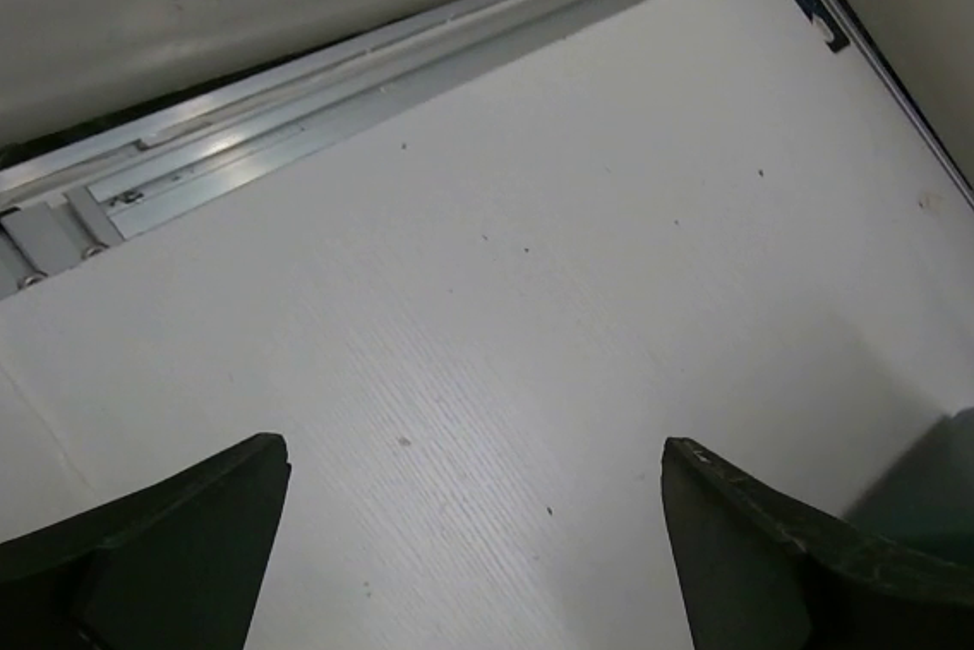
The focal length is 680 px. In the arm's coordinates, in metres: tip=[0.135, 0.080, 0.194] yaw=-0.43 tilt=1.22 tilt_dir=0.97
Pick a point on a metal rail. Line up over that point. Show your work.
Metal rail: pixel (302, 120)
Spot straight below the gripper: (317, 519)
Offset right in the image ~ -0.024 m
Offset up in the image ~ 0.222 m
Image right, in the arm's axes = (cos(yaw), sin(yaw)) = (cos(-0.43), sin(-0.43)) = (0.909, -0.417)
Image up, in the arm's axes = (-sin(yaw), cos(yaw)) = (0.417, 0.909)
Move = offset right * image right + offset up * image up = -0.024 * (0.909, -0.417) + 0.222 * (0.417, 0.909) = (0.071, 0.212) m
Goal = tip + move = (0.135, 0.080) + (0.071, 0.212) = (0.206, 0.292) m
Distance to move = sqrt(0.071**2 + 0.212**2) = 0.224 m
Lined up before moving (within 0.02 m)? 0.224 >= 0.02, so no
